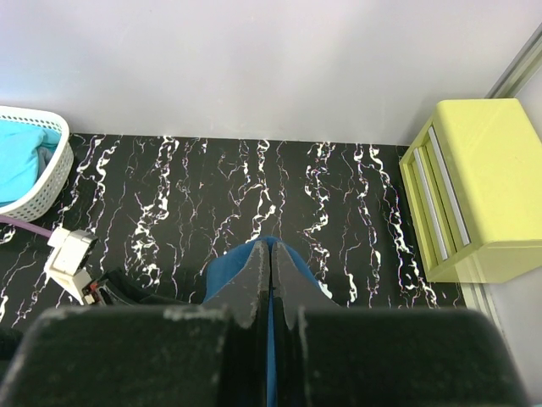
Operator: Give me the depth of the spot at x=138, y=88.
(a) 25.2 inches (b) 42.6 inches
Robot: a
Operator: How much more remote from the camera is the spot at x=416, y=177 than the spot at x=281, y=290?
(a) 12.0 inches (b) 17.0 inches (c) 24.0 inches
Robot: c
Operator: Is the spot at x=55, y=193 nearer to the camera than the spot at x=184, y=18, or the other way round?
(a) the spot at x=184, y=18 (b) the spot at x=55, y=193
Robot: a
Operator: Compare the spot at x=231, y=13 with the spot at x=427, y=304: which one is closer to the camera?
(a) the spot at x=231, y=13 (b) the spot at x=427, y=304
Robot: a
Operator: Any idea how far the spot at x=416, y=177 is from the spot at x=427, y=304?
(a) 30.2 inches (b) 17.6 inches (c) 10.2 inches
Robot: c
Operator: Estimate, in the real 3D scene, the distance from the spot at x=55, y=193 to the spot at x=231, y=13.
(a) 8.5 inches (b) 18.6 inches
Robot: b
